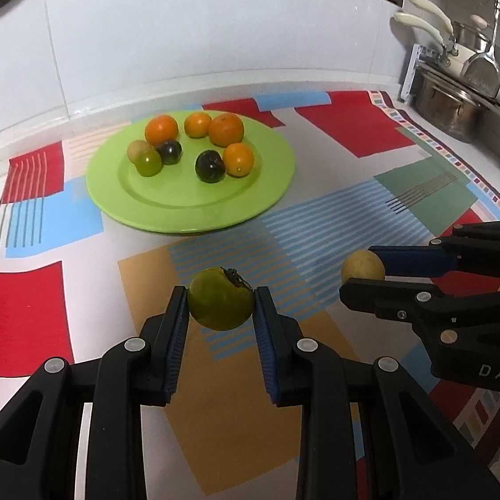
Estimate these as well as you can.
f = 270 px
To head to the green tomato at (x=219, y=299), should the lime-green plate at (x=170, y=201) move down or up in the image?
Down.
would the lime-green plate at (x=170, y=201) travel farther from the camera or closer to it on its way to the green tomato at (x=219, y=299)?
Closer.
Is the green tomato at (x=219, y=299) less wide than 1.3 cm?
Nope.
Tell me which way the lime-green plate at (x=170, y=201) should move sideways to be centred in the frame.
Right.
